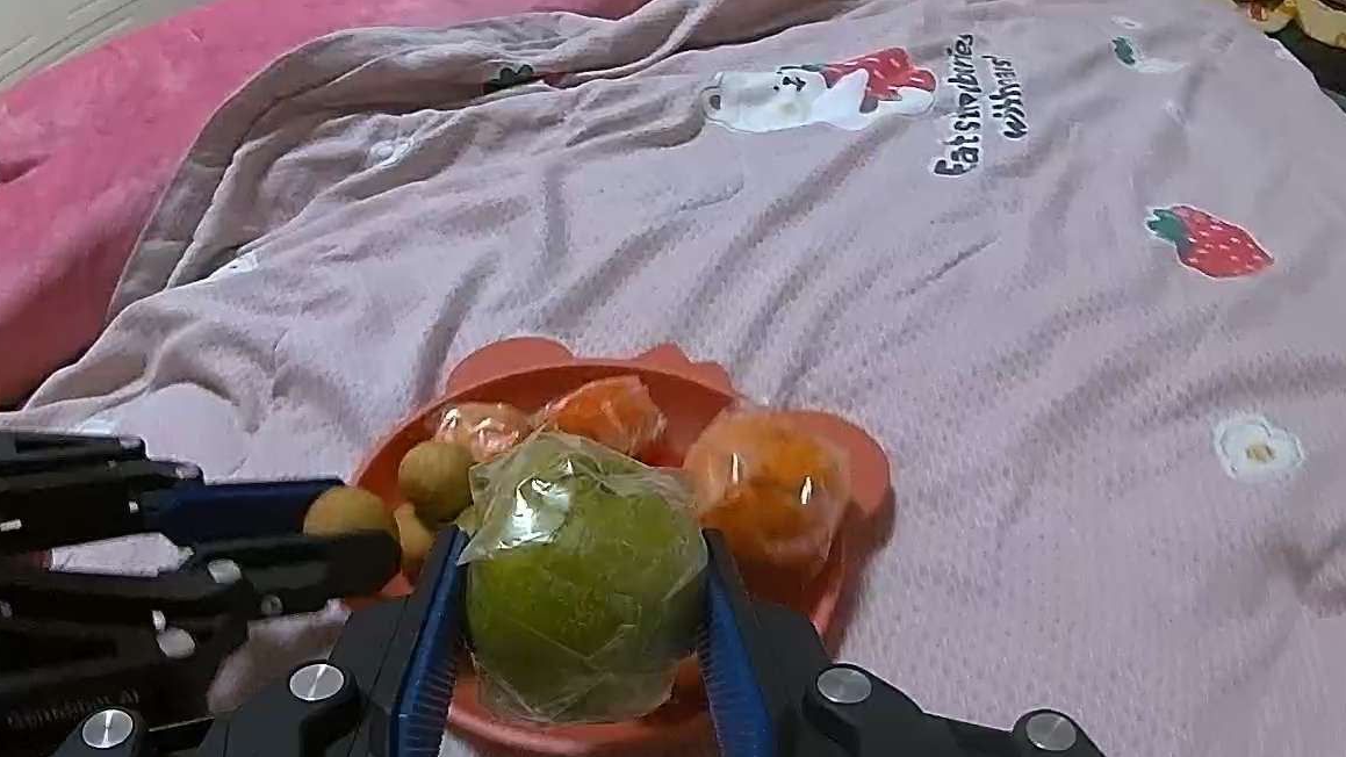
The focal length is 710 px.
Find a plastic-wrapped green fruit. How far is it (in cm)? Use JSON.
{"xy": [582, 590], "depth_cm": 9.7}
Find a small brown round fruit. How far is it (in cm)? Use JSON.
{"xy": [350, 511], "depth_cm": 17.2}
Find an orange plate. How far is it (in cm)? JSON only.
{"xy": [866, 474], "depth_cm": 19.1}
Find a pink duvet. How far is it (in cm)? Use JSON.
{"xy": [296, 19], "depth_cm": 47.4}
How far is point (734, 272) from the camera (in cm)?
28.2
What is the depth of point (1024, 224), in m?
0.268
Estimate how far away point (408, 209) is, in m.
0.388
